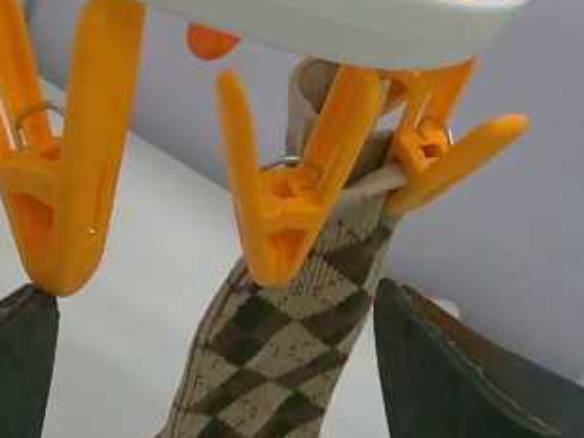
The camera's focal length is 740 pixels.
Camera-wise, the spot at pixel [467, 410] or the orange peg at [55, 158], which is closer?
The spot at pixel [467, 410]
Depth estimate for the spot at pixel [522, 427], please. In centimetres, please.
8.1 cm
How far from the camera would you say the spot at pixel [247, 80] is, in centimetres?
69.8 cm
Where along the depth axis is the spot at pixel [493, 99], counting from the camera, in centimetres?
63.7 cm
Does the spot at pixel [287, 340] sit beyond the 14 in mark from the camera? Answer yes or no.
No
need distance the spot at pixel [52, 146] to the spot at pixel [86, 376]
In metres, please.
0.383 m
